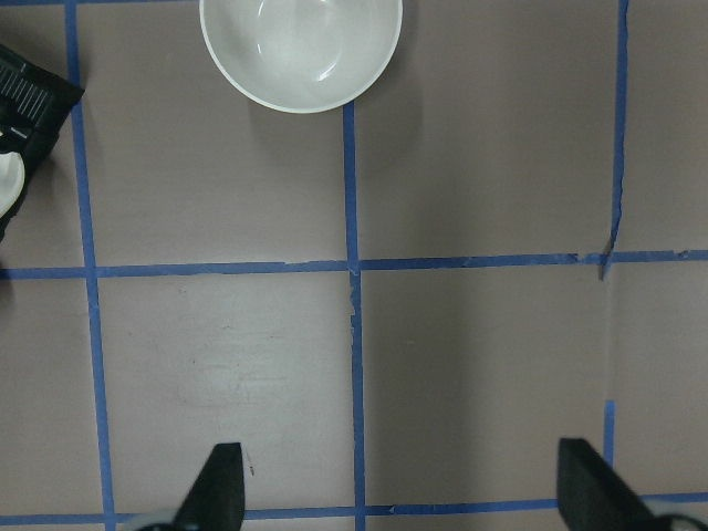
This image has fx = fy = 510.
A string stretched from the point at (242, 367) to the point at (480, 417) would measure 0.230 meters.
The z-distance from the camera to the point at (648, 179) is 0.467 meters.
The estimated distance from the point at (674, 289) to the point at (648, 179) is 0.105 meters.
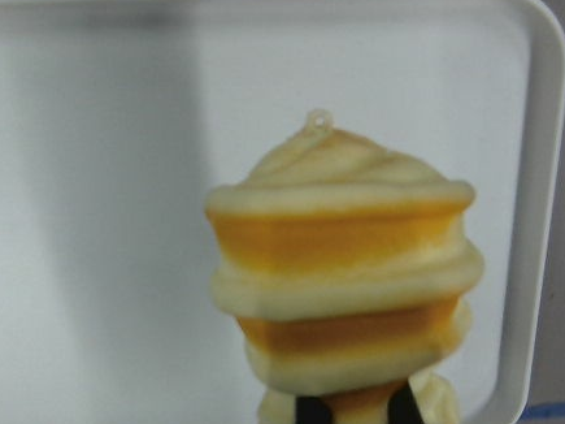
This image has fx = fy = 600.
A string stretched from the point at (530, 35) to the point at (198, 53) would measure 0.129 meters.
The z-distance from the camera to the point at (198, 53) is 0.232 meters.
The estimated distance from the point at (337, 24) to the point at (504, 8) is 0.064 meters.
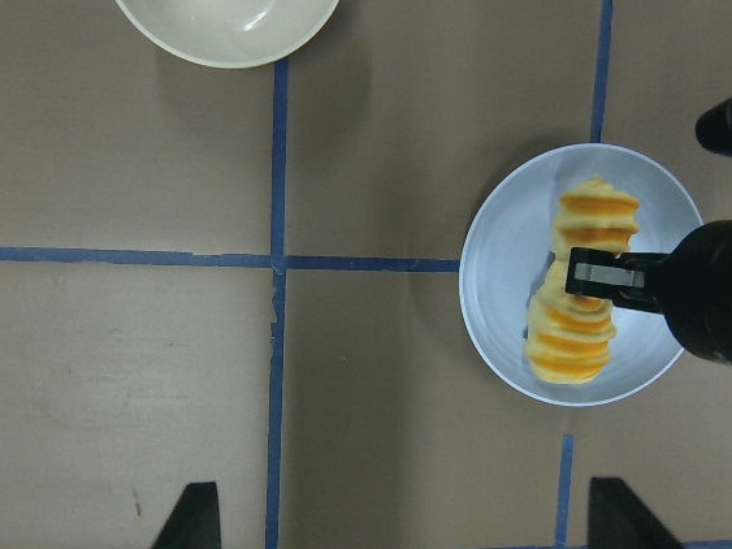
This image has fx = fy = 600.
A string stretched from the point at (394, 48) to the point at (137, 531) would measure 0.417 meters.
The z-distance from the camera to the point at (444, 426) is 0.486 meters.
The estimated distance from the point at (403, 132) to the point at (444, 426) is 0.234 meters.
